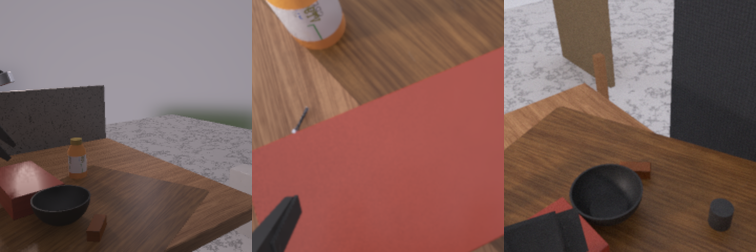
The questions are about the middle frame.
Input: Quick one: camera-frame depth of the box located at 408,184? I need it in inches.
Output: Approximately 7.8 in.
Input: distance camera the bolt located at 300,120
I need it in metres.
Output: Approximately 0.260 m.
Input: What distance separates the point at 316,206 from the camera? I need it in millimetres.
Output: Approximately 203 mm.
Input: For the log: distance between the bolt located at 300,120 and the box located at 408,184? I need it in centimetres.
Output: Approximately 10.8 cm.
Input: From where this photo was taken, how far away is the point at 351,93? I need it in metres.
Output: Approximately 0.264 m.
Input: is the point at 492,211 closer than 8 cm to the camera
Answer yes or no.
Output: No.
